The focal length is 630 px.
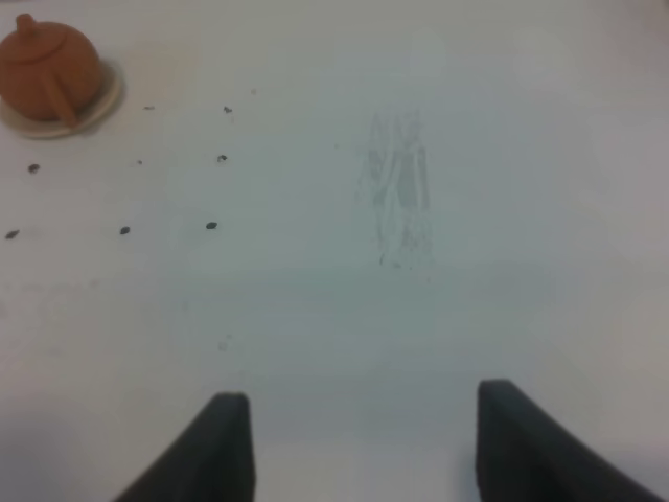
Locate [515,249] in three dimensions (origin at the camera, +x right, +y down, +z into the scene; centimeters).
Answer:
(12.4, -0.3, 42.7)

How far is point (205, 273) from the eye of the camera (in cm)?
44.1

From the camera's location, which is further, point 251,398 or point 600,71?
point 600,71

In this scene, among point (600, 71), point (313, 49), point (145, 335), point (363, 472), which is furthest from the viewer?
point (313, 49)

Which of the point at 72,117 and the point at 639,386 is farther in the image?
the point at 72,117

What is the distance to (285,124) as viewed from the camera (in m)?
0.530

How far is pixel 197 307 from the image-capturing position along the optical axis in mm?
423

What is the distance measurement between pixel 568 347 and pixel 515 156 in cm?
16.6

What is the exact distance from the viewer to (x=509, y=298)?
0.403 meters

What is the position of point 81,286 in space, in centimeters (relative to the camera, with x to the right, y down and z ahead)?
(-17.6, 2.2, 44.4)

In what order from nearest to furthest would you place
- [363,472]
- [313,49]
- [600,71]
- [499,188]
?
1. [363,472]
2. [499,188]
3. [600,71]
4. [313,49]

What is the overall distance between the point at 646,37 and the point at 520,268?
286mm

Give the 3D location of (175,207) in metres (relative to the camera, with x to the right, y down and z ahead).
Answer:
(-0.121, -0.036, 0.483)

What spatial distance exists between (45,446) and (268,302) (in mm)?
155

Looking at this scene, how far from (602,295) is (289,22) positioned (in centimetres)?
40.1

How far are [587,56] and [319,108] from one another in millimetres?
235

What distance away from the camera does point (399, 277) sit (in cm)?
42.1

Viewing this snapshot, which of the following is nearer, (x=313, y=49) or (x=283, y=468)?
(x=283, y=468)

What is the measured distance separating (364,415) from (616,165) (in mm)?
266

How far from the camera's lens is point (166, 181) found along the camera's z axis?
0.502m

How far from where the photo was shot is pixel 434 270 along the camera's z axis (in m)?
0.422

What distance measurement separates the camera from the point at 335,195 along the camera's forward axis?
475 millimetres

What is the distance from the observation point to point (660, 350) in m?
0.370
